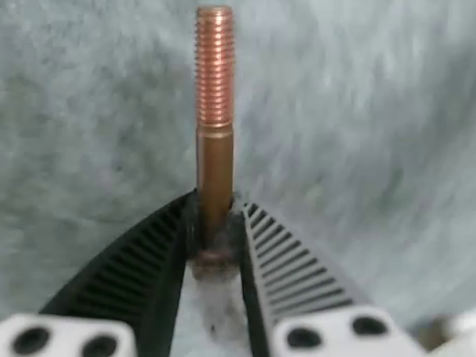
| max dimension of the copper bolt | 6 centimeters. |
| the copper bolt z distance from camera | 10 centimeters. |
